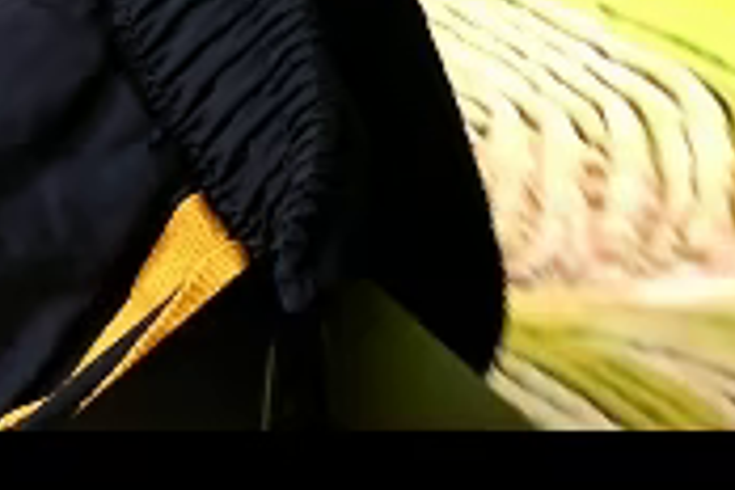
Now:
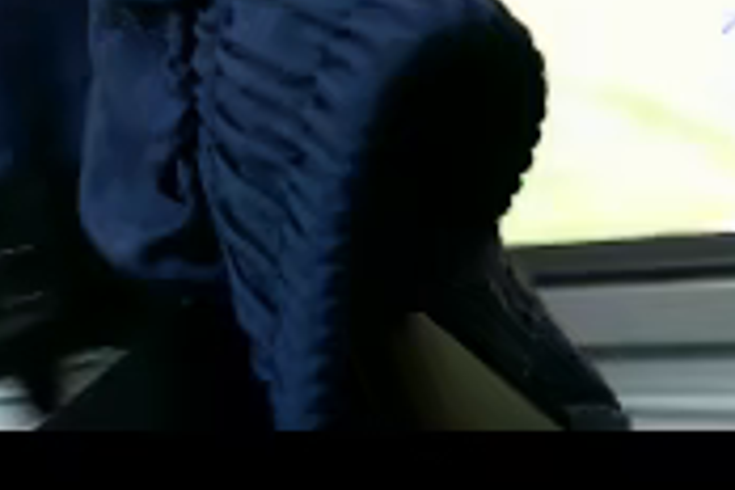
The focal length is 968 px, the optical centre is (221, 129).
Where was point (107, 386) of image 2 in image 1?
on the gripper
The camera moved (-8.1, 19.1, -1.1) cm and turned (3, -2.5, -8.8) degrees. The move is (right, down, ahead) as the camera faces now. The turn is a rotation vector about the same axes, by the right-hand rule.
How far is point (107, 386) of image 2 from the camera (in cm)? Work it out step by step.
Same point in image 1: it moves with the camera, so can't triangulate
Depth by eye ≈ 11.3 cm
